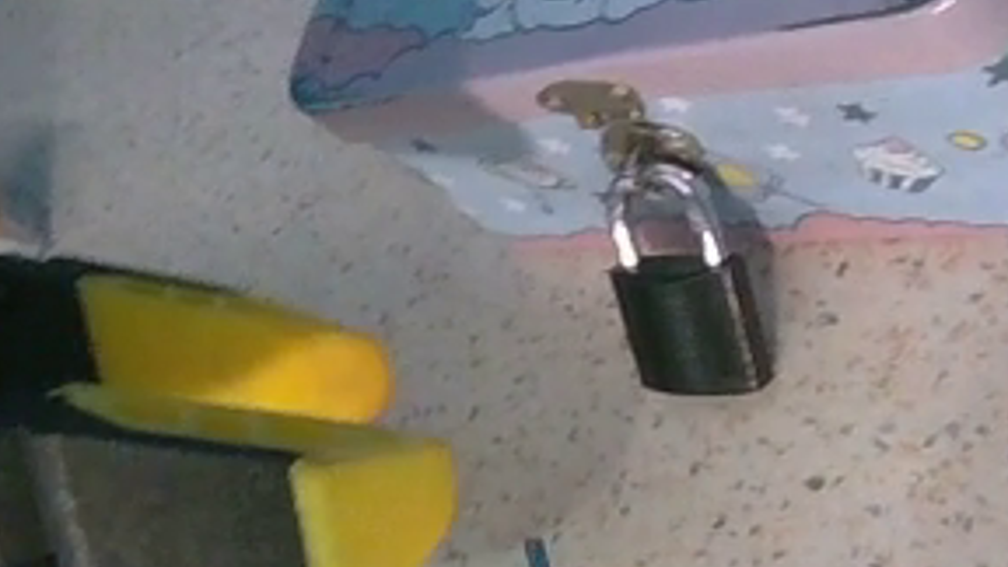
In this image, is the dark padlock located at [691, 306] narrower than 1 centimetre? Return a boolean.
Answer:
false
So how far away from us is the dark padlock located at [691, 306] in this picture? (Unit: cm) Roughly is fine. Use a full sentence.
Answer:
The camera is separated from the dark padlock located at [691, 306] by 28 centimetres.
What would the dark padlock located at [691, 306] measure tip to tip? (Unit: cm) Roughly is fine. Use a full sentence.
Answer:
At its longest, the dark padlock located at [691, 306] measures roughly 5 centimetres.
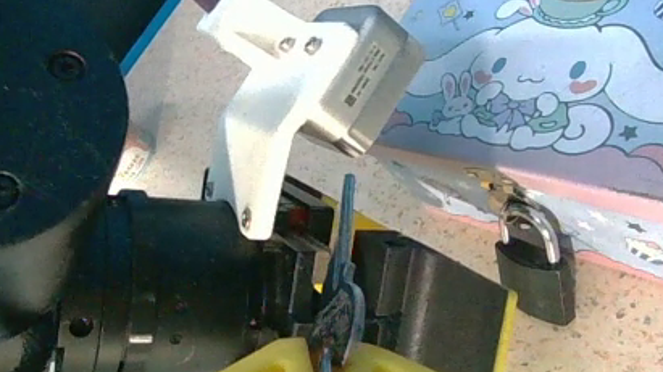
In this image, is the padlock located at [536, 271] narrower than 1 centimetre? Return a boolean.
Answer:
false
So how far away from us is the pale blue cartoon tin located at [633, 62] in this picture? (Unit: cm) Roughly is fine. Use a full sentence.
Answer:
The camera is separated from the pale blue cartoon tin located at [633, 62] by 21 centimetres.
